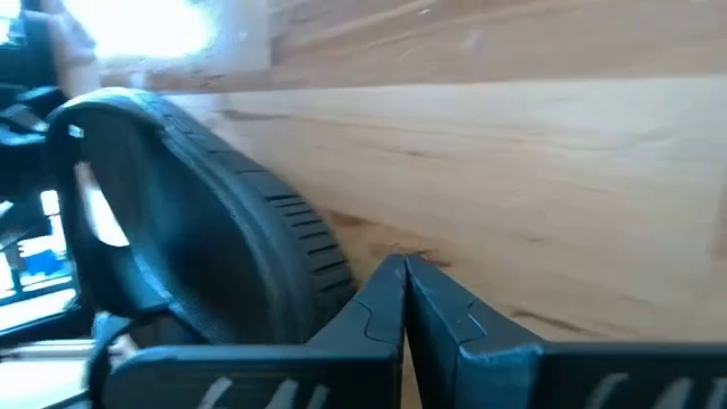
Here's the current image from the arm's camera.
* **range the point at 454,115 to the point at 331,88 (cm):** 5.2
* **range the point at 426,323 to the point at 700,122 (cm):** 6.4
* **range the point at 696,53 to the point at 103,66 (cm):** 40.2
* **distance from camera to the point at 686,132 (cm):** 6.9
